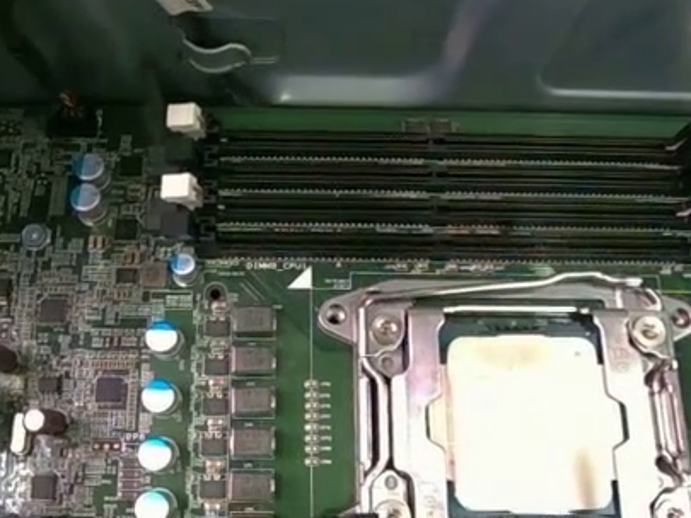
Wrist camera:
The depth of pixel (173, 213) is 17 centimeters.
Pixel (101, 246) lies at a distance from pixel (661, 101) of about 17 centimeters.
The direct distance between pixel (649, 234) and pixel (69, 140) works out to 17 centimeters.
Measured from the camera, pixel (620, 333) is 18 centimeters away.
